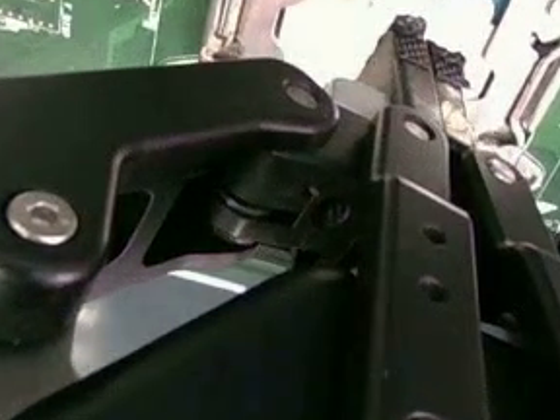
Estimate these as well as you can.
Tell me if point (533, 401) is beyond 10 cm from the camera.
nope

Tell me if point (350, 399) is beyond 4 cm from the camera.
yep

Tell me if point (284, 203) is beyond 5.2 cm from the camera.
yep

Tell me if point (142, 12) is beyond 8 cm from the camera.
yep

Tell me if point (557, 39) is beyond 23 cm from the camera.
nope

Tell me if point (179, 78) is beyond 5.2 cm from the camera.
yep

